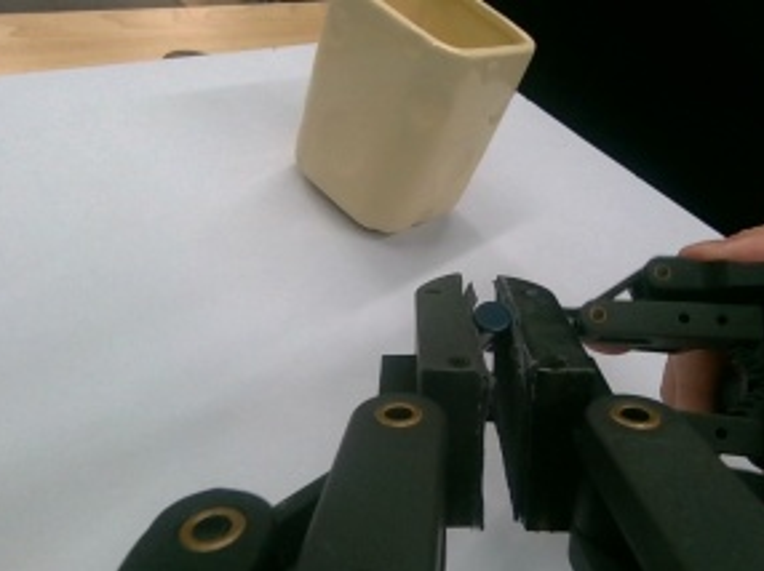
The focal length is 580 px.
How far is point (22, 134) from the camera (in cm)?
27.8
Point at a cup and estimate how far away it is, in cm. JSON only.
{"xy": [410, 108], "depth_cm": 26.1}
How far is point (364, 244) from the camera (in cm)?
31.2
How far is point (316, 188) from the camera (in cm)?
33.0
